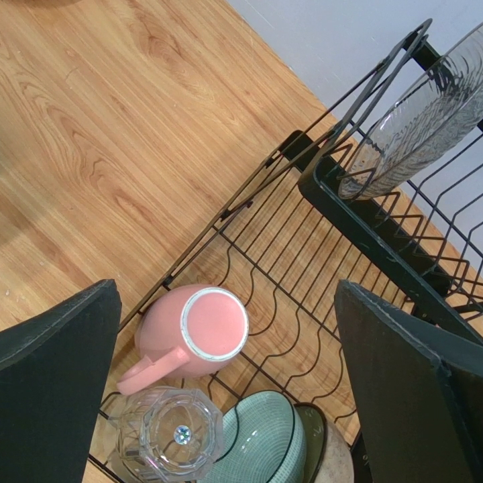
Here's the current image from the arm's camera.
(1) The upside-down pink mug seen at (194, 333): left or right of the hand?
Solution: Left
(2) Distance of the teal bowl seen at (259, 443) from the lens? Use meters.
Solution: 0.400 meters
(3) tcp to the grey plate seen at (431, 100) along the approach axis, how far
Use meters.
Solution: 0.217 meters
(4) Current distance from fingertips to the brown-olive bowl seen at (330, 458)? Use meters.
Solution: 0.252 meters
(5) Compute the distance along the gripper's forward axis from the finger tips to the upside-down pink mug seen at (194, 333). Use meters.
Solution: 0.072 meters
(6) Would you need to slide right to line up with the teal bowl seen at (259, 443)? Yes or no?
Solution: Yes
(7) left or right for the grey plate seen at (431, 100)
Solution: Right
